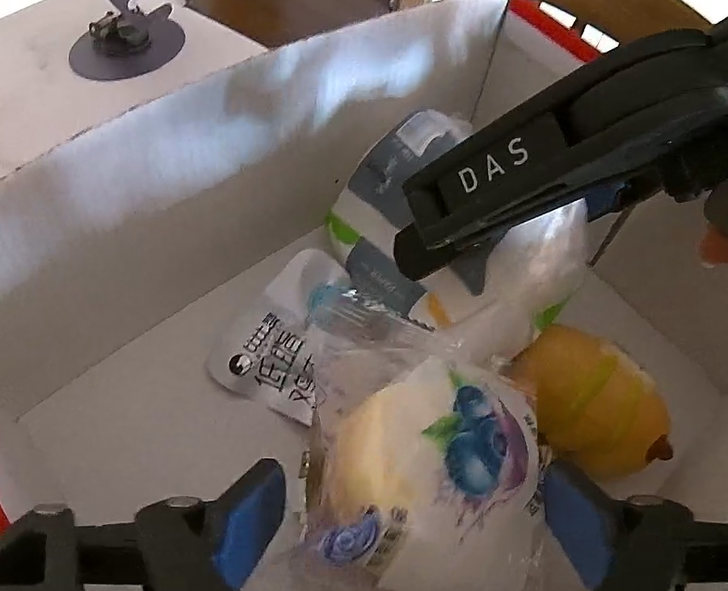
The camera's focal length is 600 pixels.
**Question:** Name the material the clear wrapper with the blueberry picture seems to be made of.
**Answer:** Thin transparent plastic

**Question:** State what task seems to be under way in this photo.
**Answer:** A gripper seems to be picking up or placing packaged items in a box.

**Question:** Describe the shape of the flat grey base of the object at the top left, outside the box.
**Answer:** The grey base is round, like a flat disc.

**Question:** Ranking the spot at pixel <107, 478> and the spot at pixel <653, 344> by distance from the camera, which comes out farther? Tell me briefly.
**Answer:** I'd go with the spot at pixel <653, 344>.

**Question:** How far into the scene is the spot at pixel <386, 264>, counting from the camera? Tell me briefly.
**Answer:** Approximately 24.3 cm.

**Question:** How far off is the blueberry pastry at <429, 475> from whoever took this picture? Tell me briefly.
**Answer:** The camera is 13.2 cm from the blueberry pastry at <429, 475>.

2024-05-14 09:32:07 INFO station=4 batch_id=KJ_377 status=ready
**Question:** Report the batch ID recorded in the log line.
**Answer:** The batch ID is KJ_377.

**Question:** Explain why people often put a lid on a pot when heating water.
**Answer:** A lid traps heat and steam, so the water boils faster and uses less energy.

